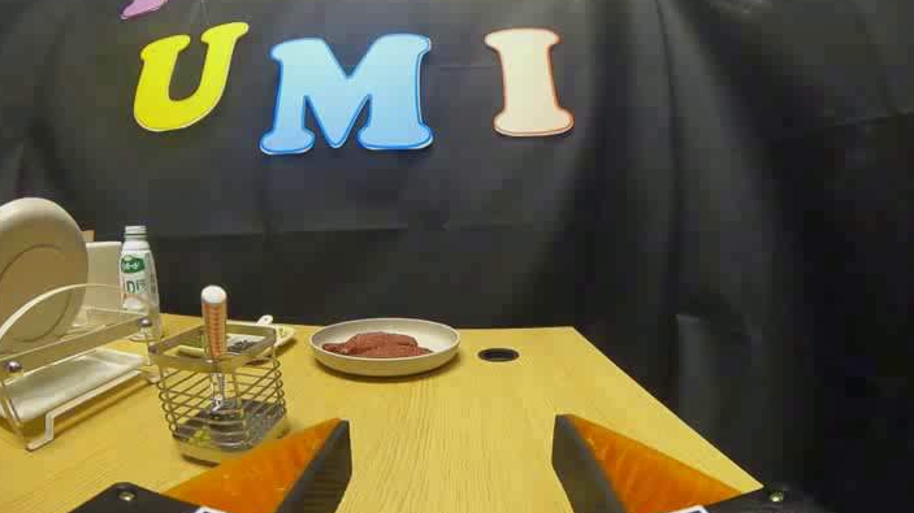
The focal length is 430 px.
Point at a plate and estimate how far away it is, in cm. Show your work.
Location: (434, 337)
Edge pixels: (312, 347), (458, 347)
Size in pixels = 458 - 312 = 146 px
Real size ≈ 19.5 cm
Depth = focal length * real size / size in pixels = 430 * 19.5 / 146 = 57.4 cm
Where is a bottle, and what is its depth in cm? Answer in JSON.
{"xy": [141, 288], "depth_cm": 50.6}
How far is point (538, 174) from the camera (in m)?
0.823
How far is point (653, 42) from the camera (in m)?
0.782
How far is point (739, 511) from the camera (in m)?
0.062
